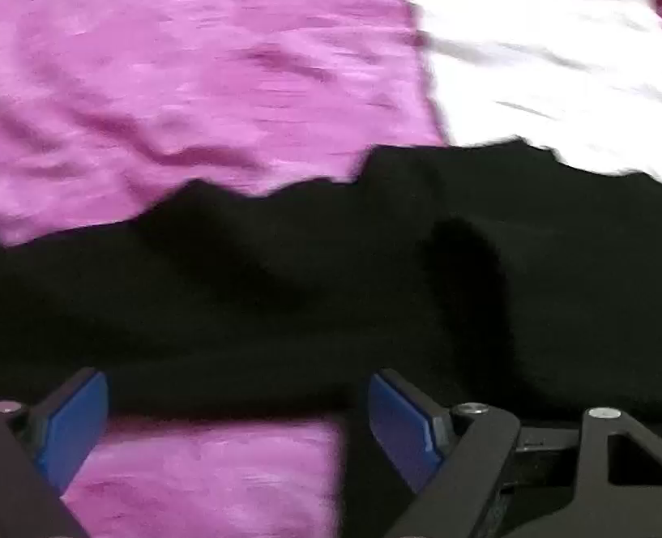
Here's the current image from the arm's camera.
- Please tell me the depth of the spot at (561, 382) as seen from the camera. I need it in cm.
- 23.1 cm.
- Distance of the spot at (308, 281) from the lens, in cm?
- Looks like 25.7 cm.
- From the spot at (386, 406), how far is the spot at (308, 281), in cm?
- The distance is about 13.3 cm.
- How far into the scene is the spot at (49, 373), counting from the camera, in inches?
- I'd estimate 8.2 in.
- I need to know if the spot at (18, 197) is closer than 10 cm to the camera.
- no
